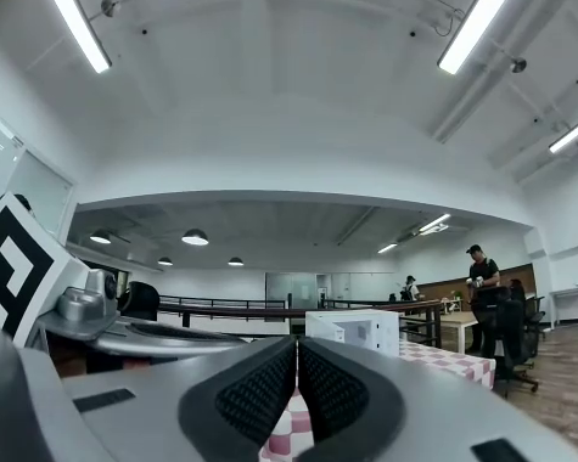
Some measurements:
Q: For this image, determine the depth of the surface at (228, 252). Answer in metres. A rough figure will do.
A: 5.8 meters
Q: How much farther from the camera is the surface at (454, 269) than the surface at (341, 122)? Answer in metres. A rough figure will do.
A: 1.7 meters
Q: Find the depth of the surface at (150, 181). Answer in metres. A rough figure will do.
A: 1.8 meters
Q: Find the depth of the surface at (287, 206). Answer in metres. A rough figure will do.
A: 4.3 meters
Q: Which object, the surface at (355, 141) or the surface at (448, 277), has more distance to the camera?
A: the surface at (448, 277)
